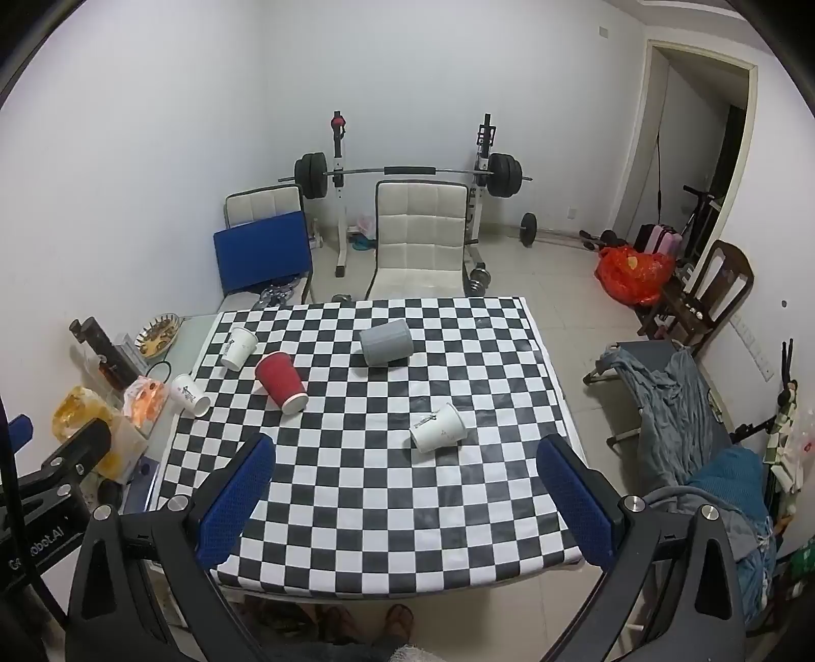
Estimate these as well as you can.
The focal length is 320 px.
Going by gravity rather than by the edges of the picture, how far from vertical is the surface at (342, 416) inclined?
90 degrees.
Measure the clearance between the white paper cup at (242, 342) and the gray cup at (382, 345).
0.27 m.
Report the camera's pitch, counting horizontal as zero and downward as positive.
46 degrees.
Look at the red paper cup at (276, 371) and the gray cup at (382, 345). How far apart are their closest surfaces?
0.14 m.
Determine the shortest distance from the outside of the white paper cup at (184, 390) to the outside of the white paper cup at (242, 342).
0.08 m.
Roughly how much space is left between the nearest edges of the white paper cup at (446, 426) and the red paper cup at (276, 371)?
0.22 m.
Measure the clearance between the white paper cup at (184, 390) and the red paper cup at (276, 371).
0.14 m.
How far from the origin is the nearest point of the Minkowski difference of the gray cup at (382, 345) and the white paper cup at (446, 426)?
0.16 m.
